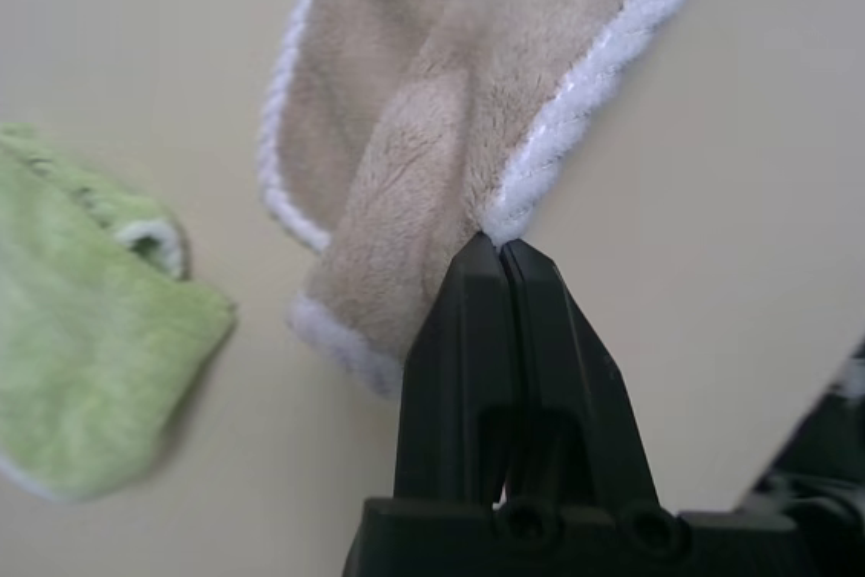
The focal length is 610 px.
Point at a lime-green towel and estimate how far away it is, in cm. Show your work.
Location: (84, 339)
Endpoints: (93, 173), (93, 495)
Size in the image = 495 − 173 = 322 px
Physical size ≈ 13.8 cm
Distance = focal length × physical size / size in the image = 610 × 13.8 / 322 = 26.1 cm
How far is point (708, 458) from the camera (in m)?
0.22
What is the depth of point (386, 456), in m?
0.26
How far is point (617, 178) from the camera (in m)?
0.21
